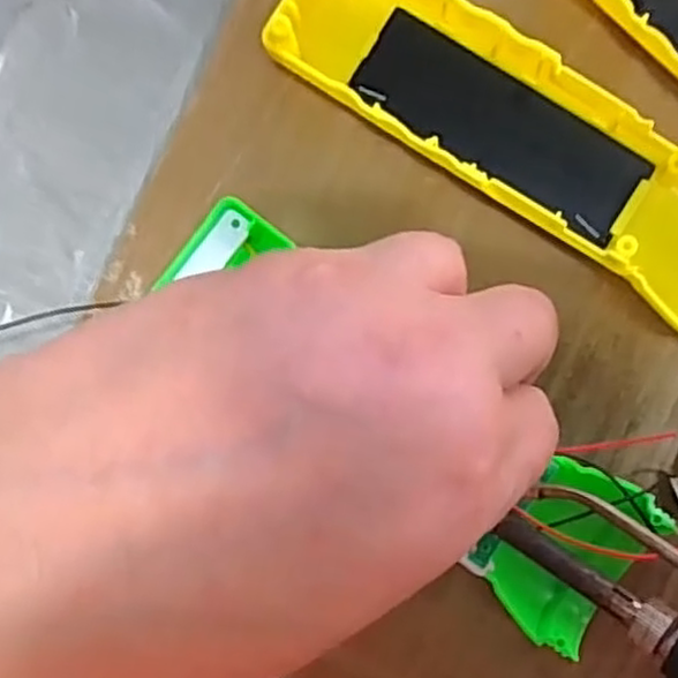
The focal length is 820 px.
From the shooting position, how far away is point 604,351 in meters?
0.257

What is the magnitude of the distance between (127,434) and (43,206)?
0.160 m

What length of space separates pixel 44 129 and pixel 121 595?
0.191m

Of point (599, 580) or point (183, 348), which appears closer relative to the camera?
point (183, 348)

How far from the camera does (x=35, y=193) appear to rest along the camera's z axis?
28.0cm

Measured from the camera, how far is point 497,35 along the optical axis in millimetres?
256

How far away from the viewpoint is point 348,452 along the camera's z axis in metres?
0.136

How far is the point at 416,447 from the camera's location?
5.47 inches

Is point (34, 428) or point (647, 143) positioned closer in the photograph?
point (34, 428)

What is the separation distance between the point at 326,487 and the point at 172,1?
0.205 meters

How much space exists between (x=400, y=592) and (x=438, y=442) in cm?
3.0

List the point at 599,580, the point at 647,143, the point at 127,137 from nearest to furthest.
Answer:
the point at 599,580
the point at 647,143
the point at 127,137

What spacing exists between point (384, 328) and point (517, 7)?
0.166 metres

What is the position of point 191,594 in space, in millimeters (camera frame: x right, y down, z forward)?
(-24, 42, 134)

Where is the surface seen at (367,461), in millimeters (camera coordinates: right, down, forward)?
(5, 21, 137)

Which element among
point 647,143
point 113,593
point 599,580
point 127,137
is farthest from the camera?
point 127,137

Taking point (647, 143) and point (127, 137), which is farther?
point (127, 137)

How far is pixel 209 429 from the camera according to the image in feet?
0.456

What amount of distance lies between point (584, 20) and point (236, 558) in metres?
0.216

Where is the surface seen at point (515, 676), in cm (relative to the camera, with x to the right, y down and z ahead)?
(5.6, 10.8, 24.7)

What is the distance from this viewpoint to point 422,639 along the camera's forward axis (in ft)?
0.817

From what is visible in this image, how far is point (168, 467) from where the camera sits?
0.449ft

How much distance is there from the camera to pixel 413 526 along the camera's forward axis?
5.53 inches
